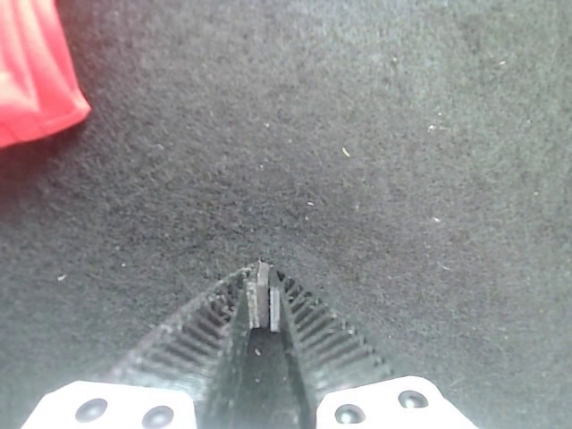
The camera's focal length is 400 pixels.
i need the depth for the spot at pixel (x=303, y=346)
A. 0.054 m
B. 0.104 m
B.
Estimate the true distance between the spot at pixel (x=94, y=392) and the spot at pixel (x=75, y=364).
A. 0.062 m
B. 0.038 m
A.
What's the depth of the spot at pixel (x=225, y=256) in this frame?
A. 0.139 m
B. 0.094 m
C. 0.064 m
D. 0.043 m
A.
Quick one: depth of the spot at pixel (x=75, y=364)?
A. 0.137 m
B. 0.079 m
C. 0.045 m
A.
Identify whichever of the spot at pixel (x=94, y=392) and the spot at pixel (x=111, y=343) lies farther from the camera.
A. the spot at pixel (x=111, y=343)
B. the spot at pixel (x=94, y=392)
A.
